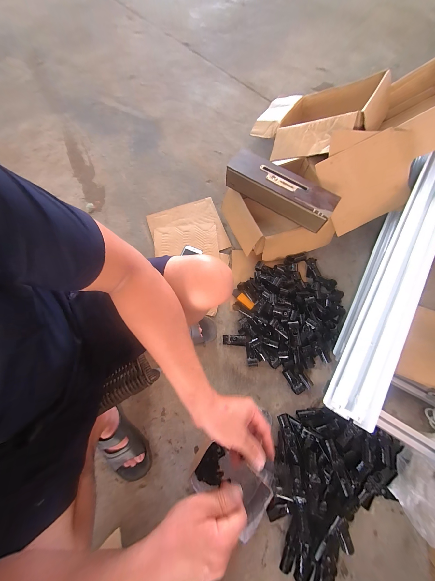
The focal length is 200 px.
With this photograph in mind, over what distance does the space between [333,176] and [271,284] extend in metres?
0.436

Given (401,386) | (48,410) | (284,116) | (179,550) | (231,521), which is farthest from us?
(284,116)

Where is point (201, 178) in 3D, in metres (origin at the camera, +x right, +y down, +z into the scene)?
(-0.075, -0.527, 0.937)

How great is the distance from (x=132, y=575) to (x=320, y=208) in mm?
831

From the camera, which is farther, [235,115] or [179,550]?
[235,115]

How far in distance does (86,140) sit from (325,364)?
5.049 feet

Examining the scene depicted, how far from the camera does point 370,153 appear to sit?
716 millimetres

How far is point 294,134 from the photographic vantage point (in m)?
0.828

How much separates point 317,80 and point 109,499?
2.223m

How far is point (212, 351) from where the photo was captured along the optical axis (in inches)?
27.50

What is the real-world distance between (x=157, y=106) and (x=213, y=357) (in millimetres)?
1321

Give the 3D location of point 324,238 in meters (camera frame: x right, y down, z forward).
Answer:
(0.417, -0.201, 0.773)

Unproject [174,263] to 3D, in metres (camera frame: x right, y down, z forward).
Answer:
(-0.079, -0.049, 0.362)

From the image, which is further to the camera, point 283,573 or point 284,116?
point 284,116

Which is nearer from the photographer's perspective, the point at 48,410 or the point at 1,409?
the point at 1,409

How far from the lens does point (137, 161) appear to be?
979 mm

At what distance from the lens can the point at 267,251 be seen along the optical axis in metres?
0.749

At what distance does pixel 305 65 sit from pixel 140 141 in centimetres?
110.5

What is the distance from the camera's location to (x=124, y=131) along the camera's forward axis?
1.045 metres

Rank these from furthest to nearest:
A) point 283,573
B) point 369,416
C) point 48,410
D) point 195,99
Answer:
1. point 195,99
2. point 283,573
3. point 369,416
4. point 48,410

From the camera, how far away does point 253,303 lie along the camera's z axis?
74.4 cm

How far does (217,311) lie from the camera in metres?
0.750

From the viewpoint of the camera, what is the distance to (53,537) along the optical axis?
0.317m
